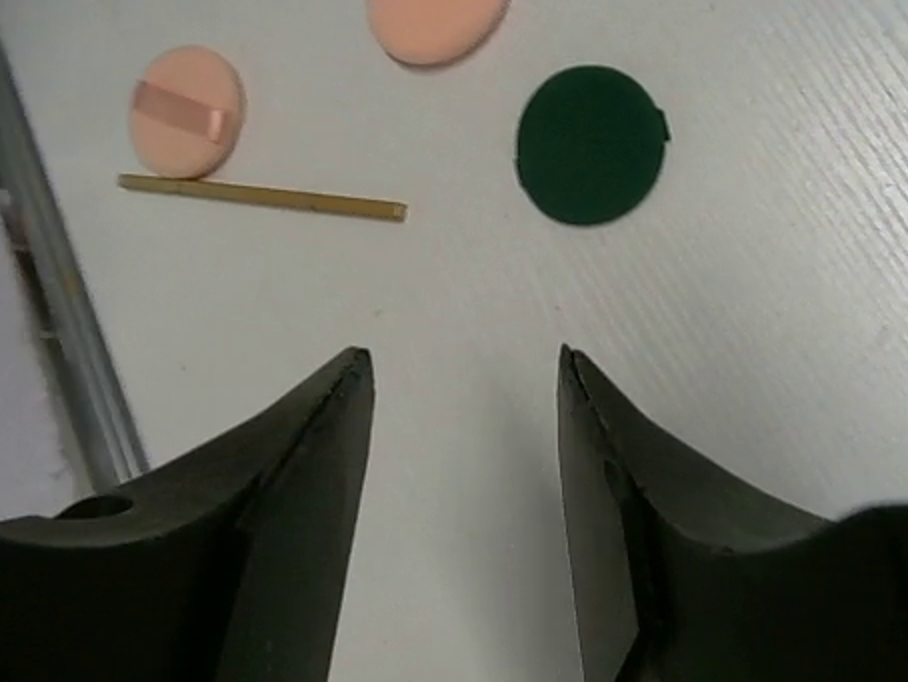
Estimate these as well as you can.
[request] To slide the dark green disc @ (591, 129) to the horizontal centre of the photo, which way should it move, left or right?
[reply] left
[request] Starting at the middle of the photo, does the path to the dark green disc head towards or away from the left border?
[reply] away from
